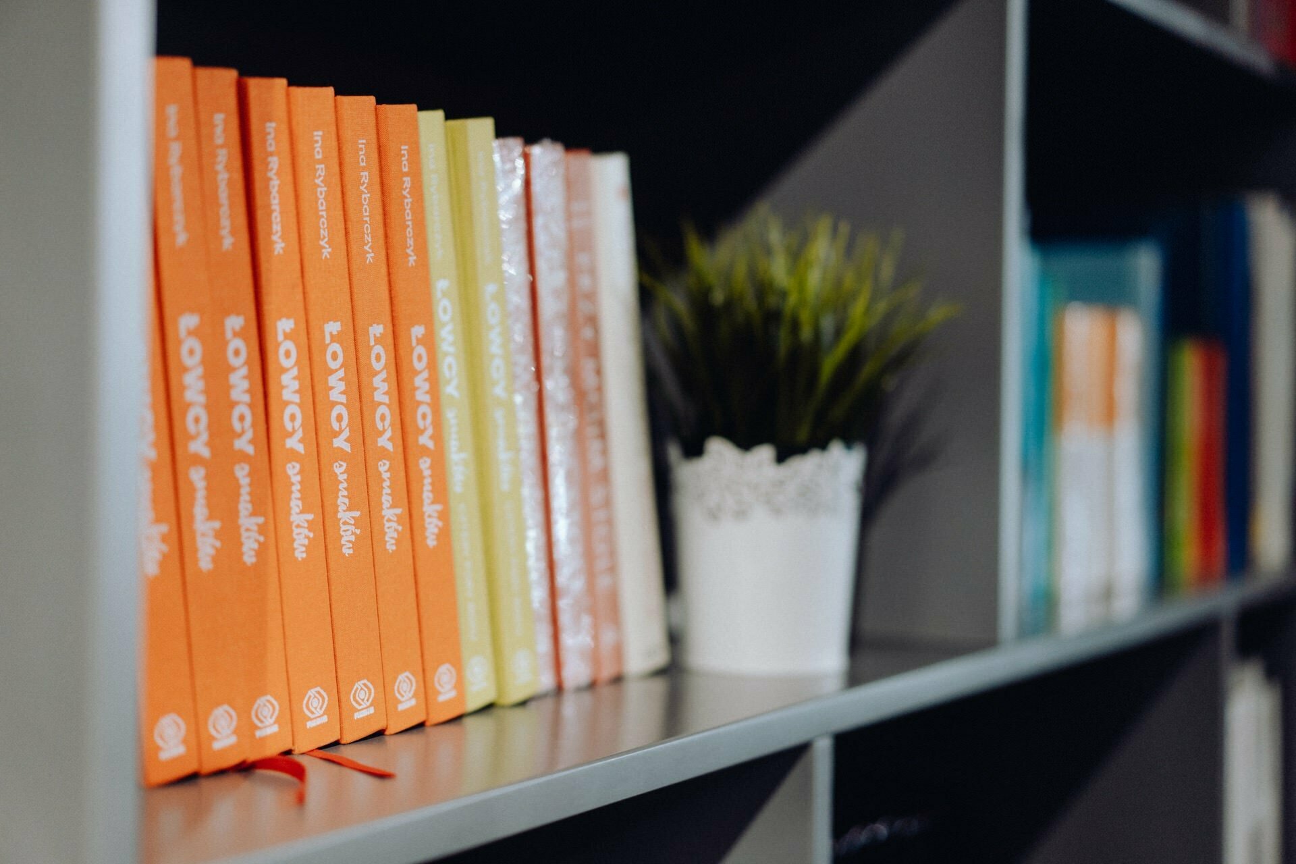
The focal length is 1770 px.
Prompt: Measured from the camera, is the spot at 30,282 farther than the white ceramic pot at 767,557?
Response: no

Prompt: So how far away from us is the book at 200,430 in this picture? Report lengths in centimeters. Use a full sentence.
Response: The distance between the lens and the book at 200,430 is 60.0 cm.

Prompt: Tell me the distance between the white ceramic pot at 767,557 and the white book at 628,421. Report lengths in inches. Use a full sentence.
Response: The direct distance between the white ceramic pot at 767,557 and the white book at 628,421 works out to 3.5 in.

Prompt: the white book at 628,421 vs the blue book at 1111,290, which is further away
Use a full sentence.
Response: Between the blue book at 1111,290 and the white book at 628,421, the one that lies farther from the camera is the blue book.

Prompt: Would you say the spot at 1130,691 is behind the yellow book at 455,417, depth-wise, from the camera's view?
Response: yes

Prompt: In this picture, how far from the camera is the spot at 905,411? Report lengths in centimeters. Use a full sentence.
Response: The range from the camera to the spot at 905,411 is 91.2 cm.

